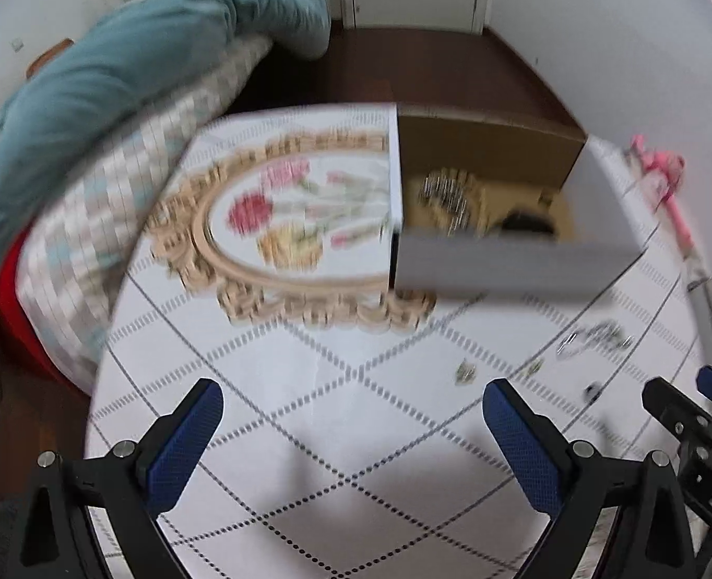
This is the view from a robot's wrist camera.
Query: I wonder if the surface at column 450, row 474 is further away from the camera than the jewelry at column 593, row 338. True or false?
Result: false
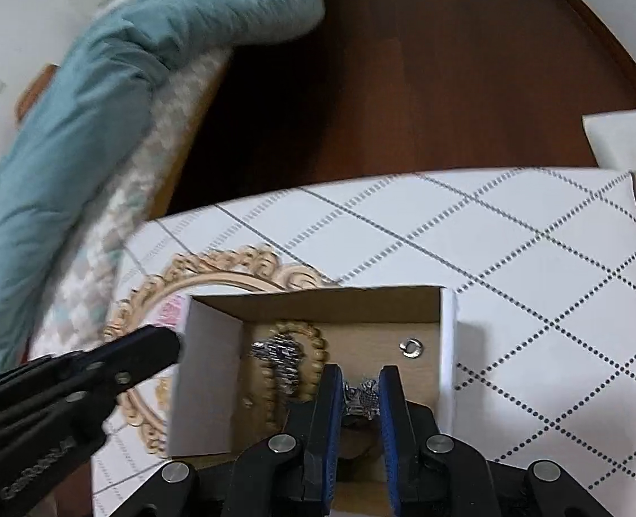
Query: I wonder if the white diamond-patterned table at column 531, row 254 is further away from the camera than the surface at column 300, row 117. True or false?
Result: false
